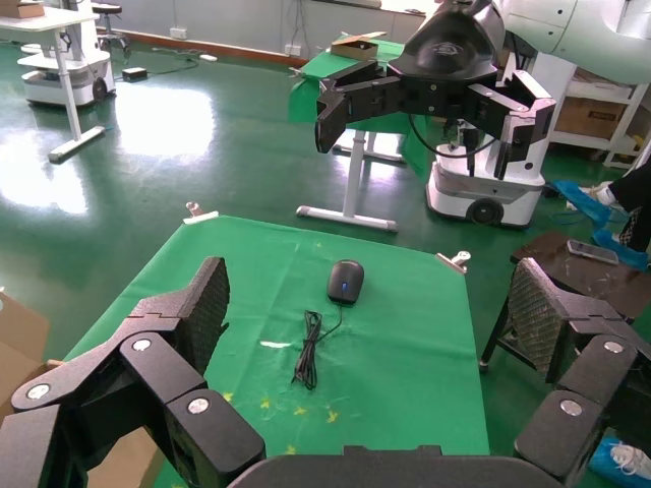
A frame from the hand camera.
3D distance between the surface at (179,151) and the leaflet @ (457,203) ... not in view
the mouse z distance from camera ... 76 centimetres
camera depth of the surface at (256,141) ... 317 centimetres
depth reading for the surface at (121,168) ... 267 centimetres
